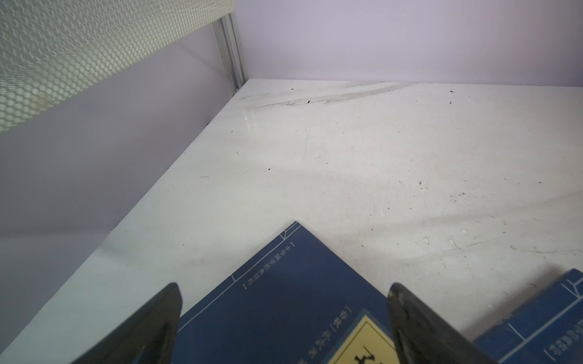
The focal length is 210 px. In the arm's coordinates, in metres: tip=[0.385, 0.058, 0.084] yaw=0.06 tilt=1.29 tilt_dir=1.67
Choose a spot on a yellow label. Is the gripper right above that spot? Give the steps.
Yellow label: pixel (367, 346)
Going straight down, the gripper lands at: (293, 328)
Offset right in the picture ≈ 0.041 m
Offset up in the picture ≈ -0.011 m
Picture right, in the arm's axes = (cos(yaw), sin(yaw)) = (cos(0.06), sin(0.06)) = (0.998, 0.060)
Picture up, in the arm's axes = (-sin(yaw), cos(yaw)) = (-0.060, 0.998)
Move = offset right · picture right + offset up · picture up = 0.041 · (0.998, 0.060) + (-0.011) · (-0.060, 0.998) = (0.042, -0.009) m
New position = tip + move = (0.385, 0.058) + (0.042, -0.009) = (0.427, 0.049) m
Length of the move = √(0.042² + (-0.009)²) = 0.043 m
Lined up (within 0.02 m)? 0.043 ≥ 0.02, so no
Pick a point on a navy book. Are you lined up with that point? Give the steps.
Navy book: pixel (294, 310)
Going straight down, the gripper lands at: (293, 328)
Offset right in the picture ≈ 0.001 m
Offset up in the picture ≈ 0.010 m
Picture right, in the arm's axes = (cos(yaw), sin(yaw)) = (cos(0.06), sin(0.06)) = (0.998, 0.060)
Picture up, in the arm's axes = (-sin(yaw), cos(yaw)) = (-0.060, 0.998)
Move = offset right · picture right + offset up · picture up = 0.001 · (0.998, 0.060) + 0.010 · (-0.060, 0.998) = (0.000, 0.010) m
New position = tip + move = (0.385, 0.058) + (0.000, 0.010) = (0.385, 0.068) m
Length of the move = √(0.000² + 0.010²) = 0.010 m
Lined up (within 0.02 m)? 0.010 < 0.02, so yes
